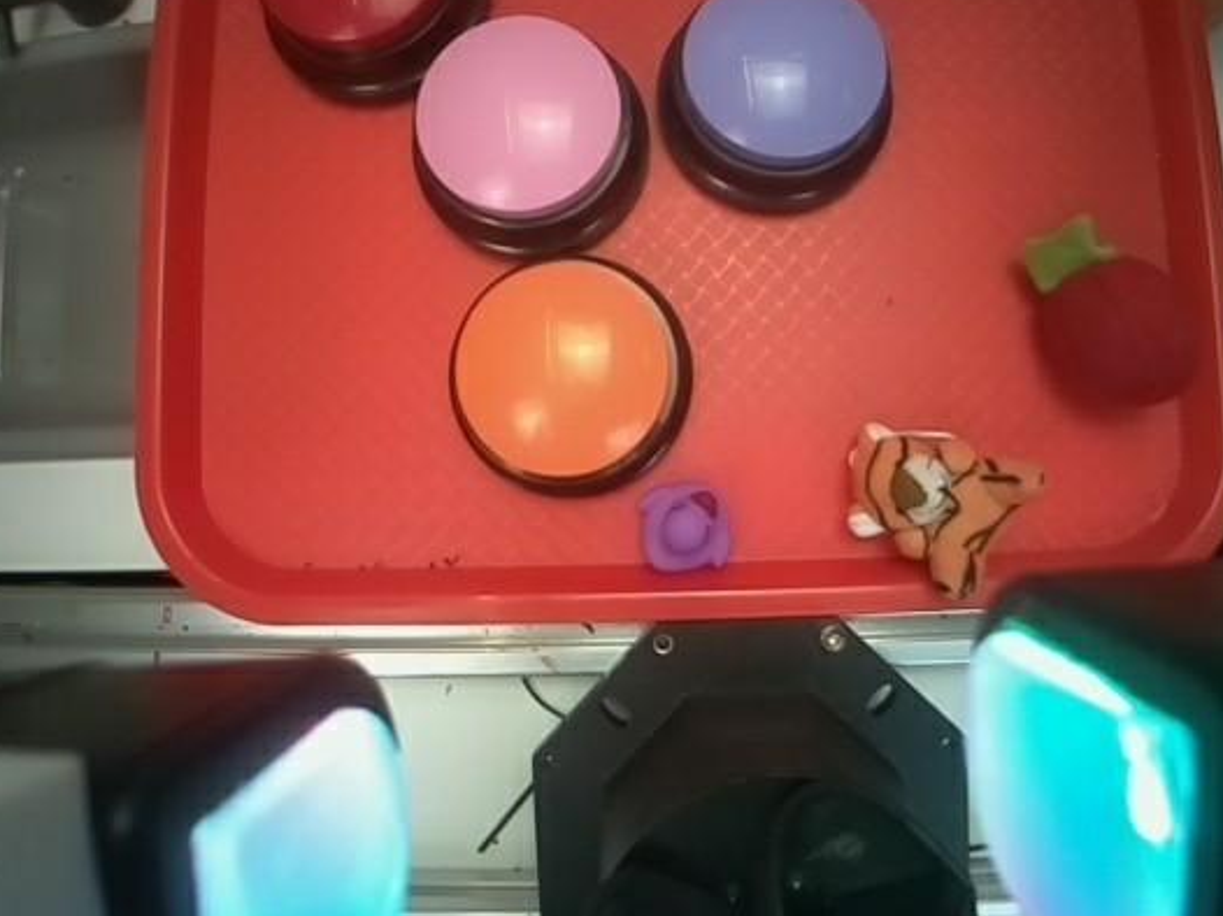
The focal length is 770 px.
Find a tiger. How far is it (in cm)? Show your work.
Position in the image: (926, 494)
Edge pixels: (858, 439), (994, 533)
Apparent size = √((994 - 858)² + (533 - 439)²) = 165 px
Real size ≈ 5.6 cm
Depth = focal length · real size / apparent size = 770 · 5.6 / 165 = 26.1 cm
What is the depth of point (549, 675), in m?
0.287
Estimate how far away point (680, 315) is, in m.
0.288
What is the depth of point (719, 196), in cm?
28.5
